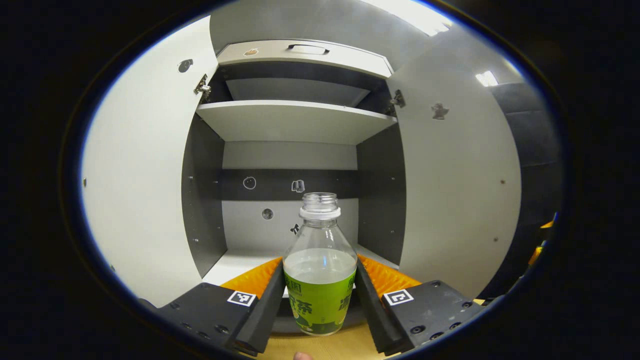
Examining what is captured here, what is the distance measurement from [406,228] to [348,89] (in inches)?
20.50

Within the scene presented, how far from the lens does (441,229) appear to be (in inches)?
8.87

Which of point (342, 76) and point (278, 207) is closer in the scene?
point (342, 76)

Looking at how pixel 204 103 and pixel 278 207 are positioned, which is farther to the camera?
pixel 278 207

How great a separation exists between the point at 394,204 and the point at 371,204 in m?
0.122

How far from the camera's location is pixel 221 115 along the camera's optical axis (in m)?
0.308

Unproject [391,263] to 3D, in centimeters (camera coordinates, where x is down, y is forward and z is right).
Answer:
(26.4, 36.4, 20.5)

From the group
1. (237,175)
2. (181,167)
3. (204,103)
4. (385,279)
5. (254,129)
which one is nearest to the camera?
(385,279)

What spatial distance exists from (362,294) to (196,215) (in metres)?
0.375

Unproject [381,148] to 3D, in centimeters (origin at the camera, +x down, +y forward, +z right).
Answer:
(-11.6, 46.3, 19.3)

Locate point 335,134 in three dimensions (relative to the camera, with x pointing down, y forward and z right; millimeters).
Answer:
(-179, 517, 56)

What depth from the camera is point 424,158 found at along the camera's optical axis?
0.930ft

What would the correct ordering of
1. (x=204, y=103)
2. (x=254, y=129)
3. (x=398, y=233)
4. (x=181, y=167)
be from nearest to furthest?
(x=181, y=167) < (x=204, y=103) < (x=398, y=233) < (x=254, y=129)

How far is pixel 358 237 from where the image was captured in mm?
593

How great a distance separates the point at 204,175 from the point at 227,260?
0.305m

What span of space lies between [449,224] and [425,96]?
0.303 m

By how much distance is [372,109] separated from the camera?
47.7cm

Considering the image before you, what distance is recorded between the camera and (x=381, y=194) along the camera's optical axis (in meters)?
0.459

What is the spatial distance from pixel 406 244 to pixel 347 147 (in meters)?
0.460

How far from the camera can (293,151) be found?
1.850ft

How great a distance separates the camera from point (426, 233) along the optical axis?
26.1 centimetres

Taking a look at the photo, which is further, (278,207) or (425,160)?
(278,207)

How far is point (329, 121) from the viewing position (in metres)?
0.412
